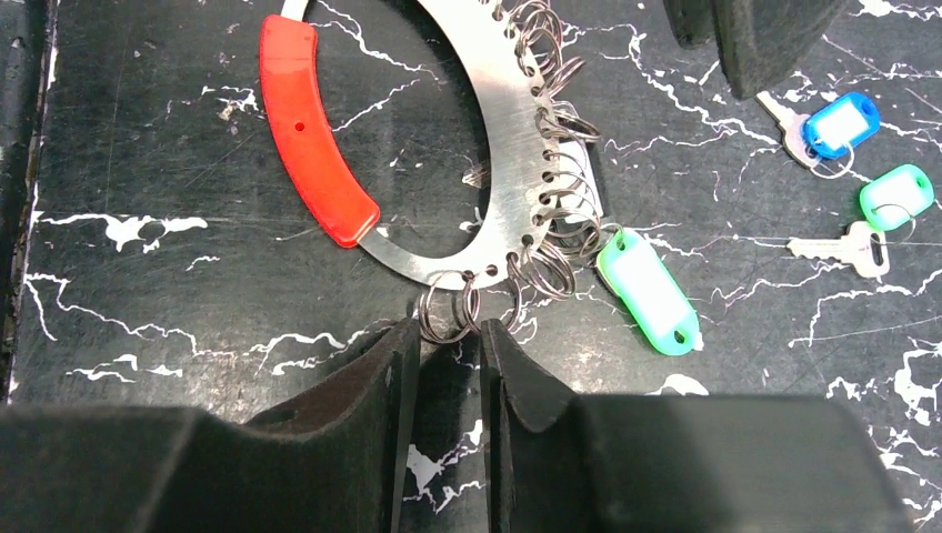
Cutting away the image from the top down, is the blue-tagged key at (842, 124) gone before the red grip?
yes

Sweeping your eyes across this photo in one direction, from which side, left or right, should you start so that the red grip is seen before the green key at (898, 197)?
left

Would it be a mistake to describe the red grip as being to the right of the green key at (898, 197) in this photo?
yes

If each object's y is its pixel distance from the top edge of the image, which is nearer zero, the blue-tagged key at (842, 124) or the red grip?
the blue-tagged key

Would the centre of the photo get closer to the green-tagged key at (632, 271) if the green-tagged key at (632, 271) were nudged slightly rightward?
no

